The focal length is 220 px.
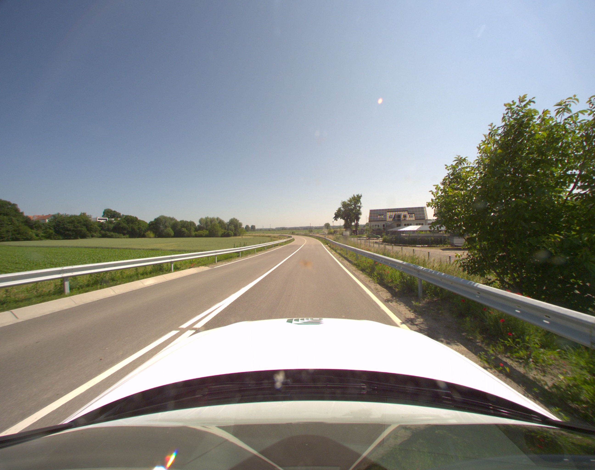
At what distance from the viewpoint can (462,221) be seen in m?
6.34

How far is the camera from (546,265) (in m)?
4.37

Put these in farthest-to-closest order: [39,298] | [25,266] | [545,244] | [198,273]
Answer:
[25,266], [198,273], [39,298], [545,244]

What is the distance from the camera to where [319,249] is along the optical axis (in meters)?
24.4

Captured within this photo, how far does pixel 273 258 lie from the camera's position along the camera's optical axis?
583 inches

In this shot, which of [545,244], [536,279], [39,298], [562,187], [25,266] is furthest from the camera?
[25,266]

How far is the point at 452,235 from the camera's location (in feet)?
20.8

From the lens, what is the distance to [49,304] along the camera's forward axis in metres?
5.21

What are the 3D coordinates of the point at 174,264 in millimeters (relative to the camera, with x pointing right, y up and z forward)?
(-6253, -1494, 10948)

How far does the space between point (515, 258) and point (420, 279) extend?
2022mm

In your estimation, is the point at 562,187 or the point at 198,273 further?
the point at 198,273

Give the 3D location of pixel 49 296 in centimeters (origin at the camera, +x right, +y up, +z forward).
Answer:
(-671, -164, 594)

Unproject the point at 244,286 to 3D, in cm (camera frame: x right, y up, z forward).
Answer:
(-170, -156, 664)

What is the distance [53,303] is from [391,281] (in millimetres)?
9000

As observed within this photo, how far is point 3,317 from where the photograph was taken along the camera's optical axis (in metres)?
4.51

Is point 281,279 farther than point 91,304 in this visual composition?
Yes

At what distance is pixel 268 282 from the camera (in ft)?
23.7

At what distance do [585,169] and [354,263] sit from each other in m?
8.08

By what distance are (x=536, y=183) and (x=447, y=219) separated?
1.87m

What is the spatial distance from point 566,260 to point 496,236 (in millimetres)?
2183

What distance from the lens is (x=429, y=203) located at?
6166 millimetres

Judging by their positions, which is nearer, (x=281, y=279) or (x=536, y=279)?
(x=536, y=279)

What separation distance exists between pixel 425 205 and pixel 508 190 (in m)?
1.77
